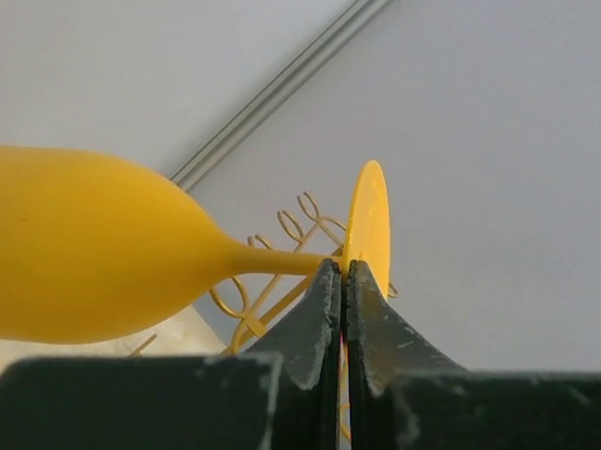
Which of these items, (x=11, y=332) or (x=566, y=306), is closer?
(x=11, y=332)

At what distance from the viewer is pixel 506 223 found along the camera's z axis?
71.6 cm

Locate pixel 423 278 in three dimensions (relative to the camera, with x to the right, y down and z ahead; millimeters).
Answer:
(196, 86, 769)

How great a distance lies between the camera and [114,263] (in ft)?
0.519

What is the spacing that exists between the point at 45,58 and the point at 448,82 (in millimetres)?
521

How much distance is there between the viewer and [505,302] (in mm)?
739

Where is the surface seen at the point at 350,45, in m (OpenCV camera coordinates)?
(0.077, -0.274, 0.734)

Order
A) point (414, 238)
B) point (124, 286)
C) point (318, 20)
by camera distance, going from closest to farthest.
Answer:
1. point (124, 286)
2. point (318, 20)
3. point (414, 238)

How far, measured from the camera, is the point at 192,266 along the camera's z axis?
16.3 cm

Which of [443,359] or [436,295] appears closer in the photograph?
[443,359]

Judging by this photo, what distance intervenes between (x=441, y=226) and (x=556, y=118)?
22.9 cm

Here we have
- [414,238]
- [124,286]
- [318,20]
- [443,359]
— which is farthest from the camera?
[414,238]

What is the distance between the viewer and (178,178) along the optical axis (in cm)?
83.8

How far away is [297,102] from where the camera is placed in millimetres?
774

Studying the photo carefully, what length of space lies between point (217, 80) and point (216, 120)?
0.125m

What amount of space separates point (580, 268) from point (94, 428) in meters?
0.793

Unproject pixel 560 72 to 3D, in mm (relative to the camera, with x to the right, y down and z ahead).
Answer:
(368, -217, 656)

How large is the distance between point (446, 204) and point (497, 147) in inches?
4.51

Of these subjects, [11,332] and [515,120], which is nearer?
[11,332]

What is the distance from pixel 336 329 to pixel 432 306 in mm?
716

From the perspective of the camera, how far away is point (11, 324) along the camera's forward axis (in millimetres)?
158

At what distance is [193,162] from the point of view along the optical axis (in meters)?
0.826

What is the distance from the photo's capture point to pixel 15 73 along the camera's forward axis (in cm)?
40.8
